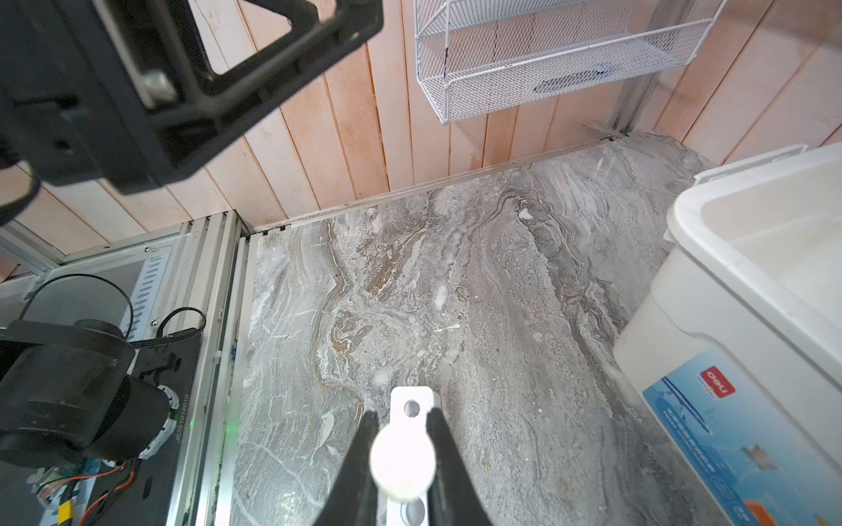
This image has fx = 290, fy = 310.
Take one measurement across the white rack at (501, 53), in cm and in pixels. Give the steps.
Real size ≈ 33.7 cm
Opposite edges: (416, 61), (690, 61)
Size in the image = 690 - 416 = 274 px
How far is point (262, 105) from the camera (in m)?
0.084
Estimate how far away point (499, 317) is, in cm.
33.4
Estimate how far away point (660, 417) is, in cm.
24.3
